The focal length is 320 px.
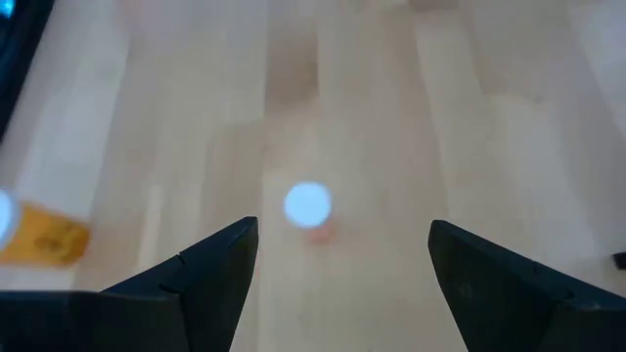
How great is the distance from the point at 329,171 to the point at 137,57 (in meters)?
0.231

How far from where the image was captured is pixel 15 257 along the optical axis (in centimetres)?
19.9

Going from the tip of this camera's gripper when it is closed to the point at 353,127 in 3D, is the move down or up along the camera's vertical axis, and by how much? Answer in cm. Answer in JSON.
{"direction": "up", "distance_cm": 6.2}

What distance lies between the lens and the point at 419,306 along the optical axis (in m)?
0.212

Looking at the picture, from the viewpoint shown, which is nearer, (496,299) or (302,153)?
(496,299)

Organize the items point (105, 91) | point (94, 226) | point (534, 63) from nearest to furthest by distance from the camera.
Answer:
1. point (94, 226)
2. point (534, 63)
3. point (105, 91)

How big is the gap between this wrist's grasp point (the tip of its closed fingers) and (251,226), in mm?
32

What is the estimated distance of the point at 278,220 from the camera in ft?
0.791

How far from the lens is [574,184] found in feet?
0.766

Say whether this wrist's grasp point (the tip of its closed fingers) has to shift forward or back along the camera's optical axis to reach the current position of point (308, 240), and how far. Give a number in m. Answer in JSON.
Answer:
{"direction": "forward", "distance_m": 0.125}

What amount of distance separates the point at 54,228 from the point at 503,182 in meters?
0.325

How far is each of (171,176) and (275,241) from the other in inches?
4.15

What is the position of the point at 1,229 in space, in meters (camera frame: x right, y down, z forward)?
(-0.185, 0.030, 0.185)

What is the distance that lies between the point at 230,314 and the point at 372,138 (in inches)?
7.98

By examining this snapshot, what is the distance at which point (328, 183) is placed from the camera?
0.249 meters

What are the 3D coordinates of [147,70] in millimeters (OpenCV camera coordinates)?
(-165, -105, 307)

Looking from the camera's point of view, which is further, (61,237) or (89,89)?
(89,89)

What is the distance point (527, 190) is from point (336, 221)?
0.144 metres

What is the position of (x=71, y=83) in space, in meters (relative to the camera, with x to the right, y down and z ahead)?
(-0.240, -0.094, 0.308)

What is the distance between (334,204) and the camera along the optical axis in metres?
0.242

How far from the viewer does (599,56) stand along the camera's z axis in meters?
0.273

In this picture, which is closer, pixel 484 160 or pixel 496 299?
pixel 496 299

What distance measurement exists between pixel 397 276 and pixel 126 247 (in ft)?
0.672

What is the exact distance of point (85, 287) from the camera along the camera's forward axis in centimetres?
23.3

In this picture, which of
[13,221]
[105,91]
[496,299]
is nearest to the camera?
[496,299]

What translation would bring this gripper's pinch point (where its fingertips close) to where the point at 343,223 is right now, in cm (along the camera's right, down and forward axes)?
(1.1, 1.4, 12.7)

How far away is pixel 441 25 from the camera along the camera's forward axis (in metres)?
0.298
